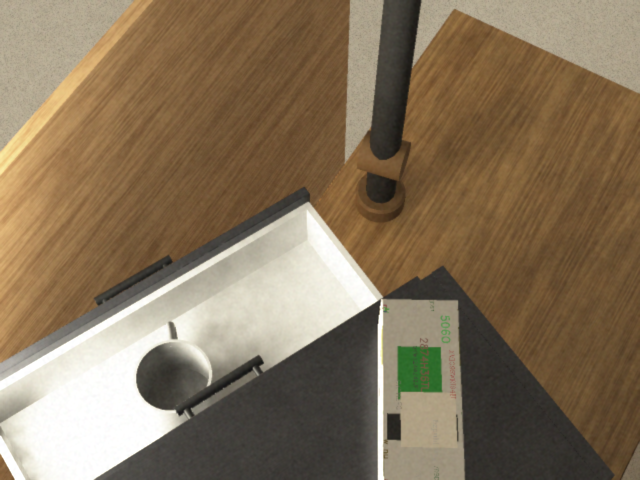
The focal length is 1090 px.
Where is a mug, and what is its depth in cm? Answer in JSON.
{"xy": [171, 379], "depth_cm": 128.7}
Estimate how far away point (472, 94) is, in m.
1.785
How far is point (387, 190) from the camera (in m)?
1.618
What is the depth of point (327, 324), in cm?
132.4
